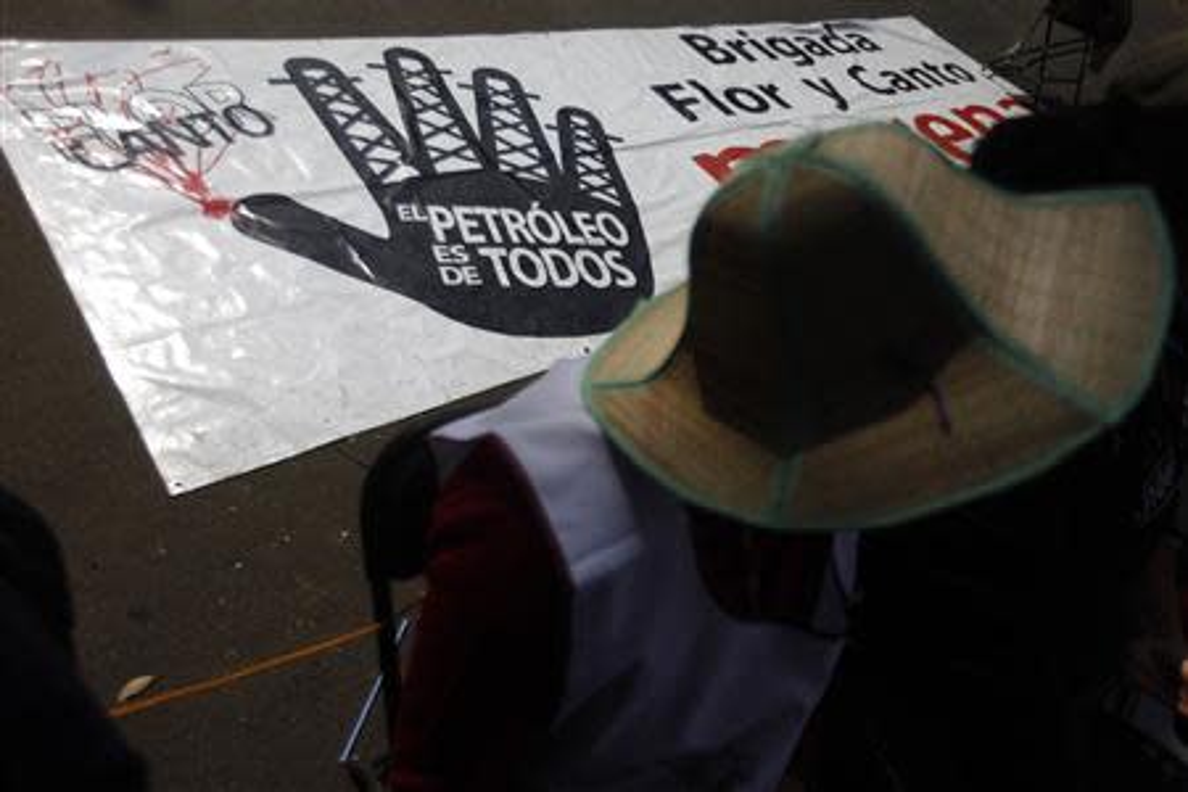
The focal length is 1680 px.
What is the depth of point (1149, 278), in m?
1.203
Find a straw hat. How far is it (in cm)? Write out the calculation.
Location: (885, 336)
Edges: (590, 399), (1170, 273)
Size in the image = √((1170 − 590)² + (399 − 273)²) = 594 px
True size ≈ 40.0 cm
Depth = focal length × true size / size in the image = 1680 × 40.0 / 594 = 113.1 cm
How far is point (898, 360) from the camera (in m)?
1.120
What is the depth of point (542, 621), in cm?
114.5
